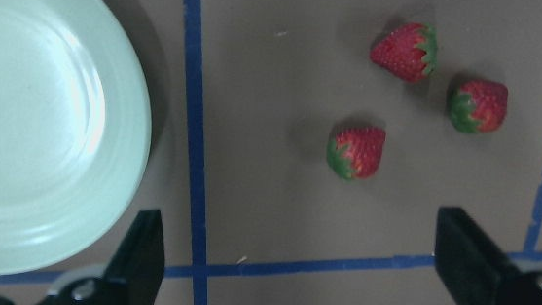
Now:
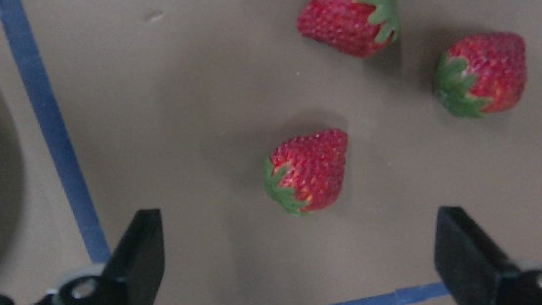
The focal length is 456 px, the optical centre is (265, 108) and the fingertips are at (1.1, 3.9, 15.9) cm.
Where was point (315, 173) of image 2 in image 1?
[366, 152]
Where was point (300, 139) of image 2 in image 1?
[356, 129]
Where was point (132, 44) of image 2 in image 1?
[261, 47]
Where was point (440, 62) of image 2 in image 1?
[454, 93]
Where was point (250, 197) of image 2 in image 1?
[310, 165]
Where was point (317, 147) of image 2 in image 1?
[368, 135]
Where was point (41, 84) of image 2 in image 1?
[196, 63]
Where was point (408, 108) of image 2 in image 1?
[426, 121]
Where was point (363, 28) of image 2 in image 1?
[416, 64]
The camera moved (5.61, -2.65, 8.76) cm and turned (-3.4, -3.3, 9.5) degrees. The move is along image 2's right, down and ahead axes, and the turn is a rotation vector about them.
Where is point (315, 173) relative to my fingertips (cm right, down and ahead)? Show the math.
In image 1: (366, 152)
Lens distortion: small
Without the rotation = (366, 152) rotated by (3.4, 3.3, -9.5) degrees = (397, 106)
Parallax in x = 397 - 315 = 82 px
Pixels from centre = 397 - 265 = 132 px
Depth = (focal length · move right - pixels from centre · move ahead) / parallax = (456 · 5.61 - 132 · 8.76) / 82 = (2558.16 - 1156.32) / 82 = 1401.84 / 82 = 17.1 cm
Right of the camera = (x - centre x) · depth / focal length = (315 - 265) · 17.1 / 456 = 1.9 cm
Down from the camera = (y - centre y) · depth / focal length = (173 - 108) · 17.1 / 456 = 2.4 cm
From the fingertips = (right, down, depth) - fingertips = (1.9, 2.4, 17.1) - (1.1, 3.9, 15.9) = (0.8, -1.5, 1.2) cm
Is that point where the fingertips would close? maybe
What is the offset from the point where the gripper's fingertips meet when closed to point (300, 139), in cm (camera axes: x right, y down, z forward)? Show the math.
In image 1: (356, 129)
Lens distortion: small
Without the rotation = (356, 129) rotated by (3.4, 3.3, -9.5) degrees = (384, 84)
Parallax in x = 384 - 300 = 84 px
Pixels from centre = 384 - 265 = 119 px
Depth = (focal length · move right - pixels from centre · move ahead) / parallax = (456 · 5.61 - 119 · 8.76) / 84 = (2558.16 - 1042.44) / 84 = 1515.72 / 84 = 18.0 cm
Right of the camera = (x - centre x) · depth / focal length = (300 - 265) · 18.0 / 456 = 1.4 cm
Down from the camera = (y - centre y) · depth / focal length = (139 - 108) · 18.0 / 456 = 1.2 cm
From the fingertips = (right, down, depth) - fingertips = (1.4, 1.2, 18.0) - (1.1, 3.9, 15.9) = (0.3, -2.7, 2.1) cm
Is that point where the fingertips would close? no
